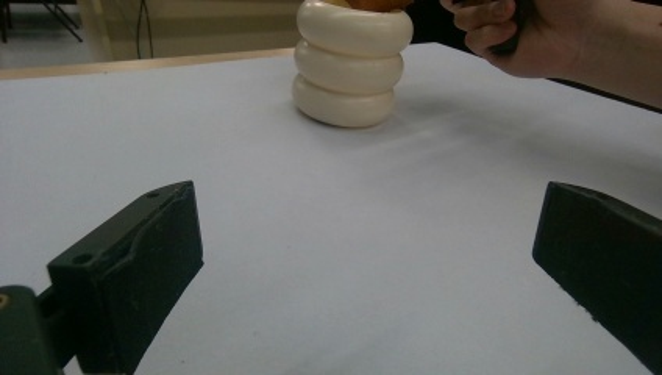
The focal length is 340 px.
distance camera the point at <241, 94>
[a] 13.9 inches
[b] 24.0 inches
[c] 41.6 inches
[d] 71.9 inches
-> a
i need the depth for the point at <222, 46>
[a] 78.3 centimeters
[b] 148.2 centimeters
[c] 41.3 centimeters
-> b
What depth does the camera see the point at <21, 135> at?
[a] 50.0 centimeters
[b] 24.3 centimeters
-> b
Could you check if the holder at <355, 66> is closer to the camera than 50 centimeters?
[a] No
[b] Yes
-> b
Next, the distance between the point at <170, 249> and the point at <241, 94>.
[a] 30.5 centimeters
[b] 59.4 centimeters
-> a
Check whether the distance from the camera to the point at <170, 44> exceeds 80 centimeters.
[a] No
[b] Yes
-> b
